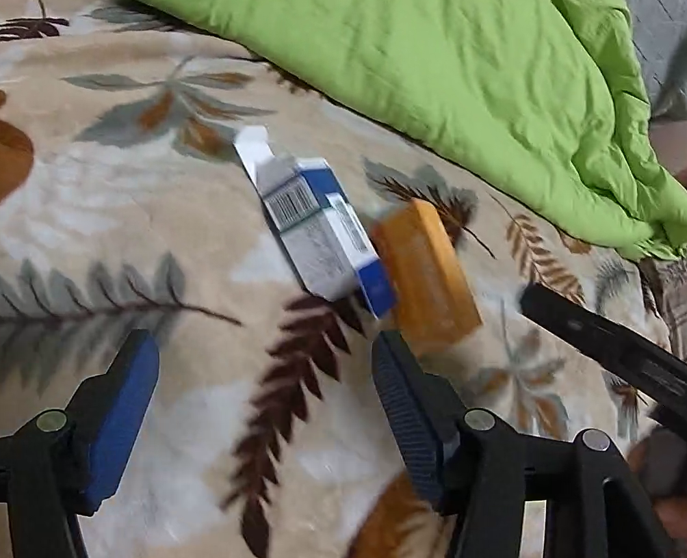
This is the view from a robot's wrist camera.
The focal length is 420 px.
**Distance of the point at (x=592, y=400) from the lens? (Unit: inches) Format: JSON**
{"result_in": 15.1}

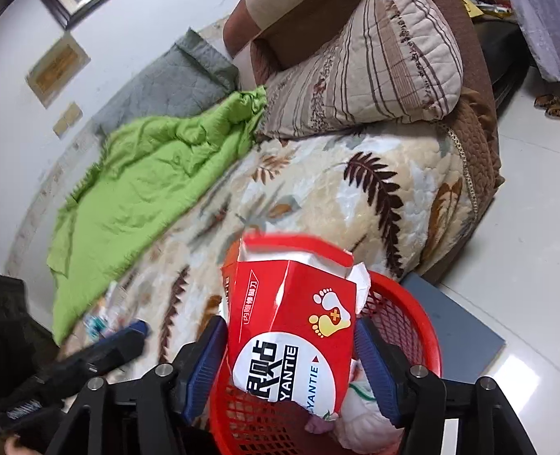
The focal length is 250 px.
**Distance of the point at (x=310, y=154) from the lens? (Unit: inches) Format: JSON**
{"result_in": 18.4}

